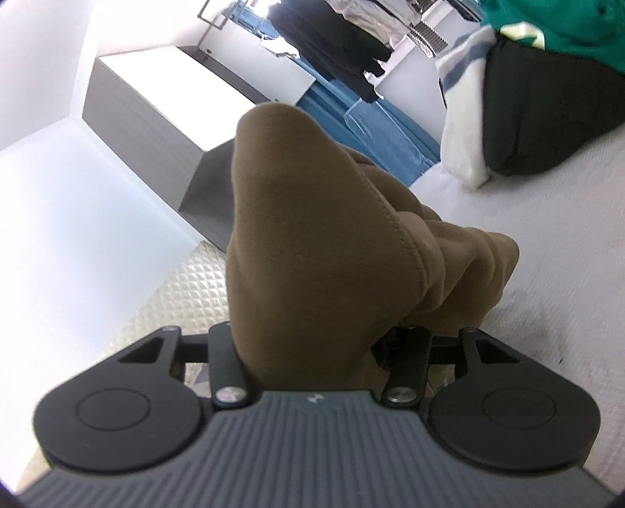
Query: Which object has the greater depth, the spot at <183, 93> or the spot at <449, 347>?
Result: spot at <183, 93>
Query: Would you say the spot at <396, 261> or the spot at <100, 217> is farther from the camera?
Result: spot at <100, 217>
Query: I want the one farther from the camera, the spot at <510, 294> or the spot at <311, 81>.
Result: spot at <311, 81>
